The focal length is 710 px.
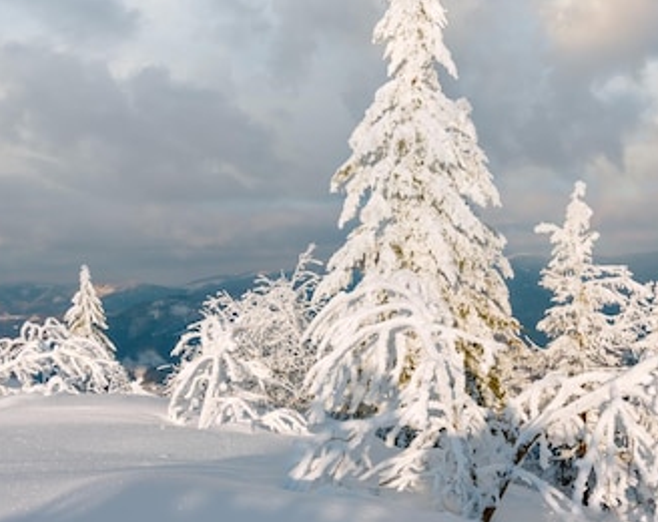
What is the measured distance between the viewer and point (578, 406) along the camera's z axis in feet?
23.5

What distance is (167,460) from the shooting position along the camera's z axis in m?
8.69

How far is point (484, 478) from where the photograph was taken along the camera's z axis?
780 centimetres

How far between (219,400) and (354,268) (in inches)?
190

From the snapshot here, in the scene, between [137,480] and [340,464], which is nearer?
[137,480]

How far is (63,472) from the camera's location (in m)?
7.12

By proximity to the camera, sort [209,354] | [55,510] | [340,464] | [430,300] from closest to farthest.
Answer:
1. [55,510]
2. [340,464]
3. [430,300]
4. [209,354]

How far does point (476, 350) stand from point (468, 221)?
9.00 ft

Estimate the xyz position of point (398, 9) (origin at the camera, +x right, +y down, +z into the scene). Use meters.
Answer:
(1.59, -5.75, 15.76)

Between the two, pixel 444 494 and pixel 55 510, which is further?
pixel 444 494

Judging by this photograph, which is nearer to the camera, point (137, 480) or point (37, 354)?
point (137, 480)

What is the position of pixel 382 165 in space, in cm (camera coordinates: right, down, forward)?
(118, -208, 1525)

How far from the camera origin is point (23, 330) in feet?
64.3

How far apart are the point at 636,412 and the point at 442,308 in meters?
3.03

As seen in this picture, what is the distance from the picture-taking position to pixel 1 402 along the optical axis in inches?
482

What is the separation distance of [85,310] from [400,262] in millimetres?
24338

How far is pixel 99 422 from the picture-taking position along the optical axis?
35.2 ft

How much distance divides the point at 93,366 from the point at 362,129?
8938 millimetres

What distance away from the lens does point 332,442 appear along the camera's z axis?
333 inches

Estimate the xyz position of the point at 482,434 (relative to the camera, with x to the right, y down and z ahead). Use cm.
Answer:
(187, 209, 854)

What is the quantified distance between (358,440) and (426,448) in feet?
2.92

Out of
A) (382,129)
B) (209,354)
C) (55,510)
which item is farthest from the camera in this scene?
(382,129)

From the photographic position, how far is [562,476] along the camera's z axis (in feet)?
67.5
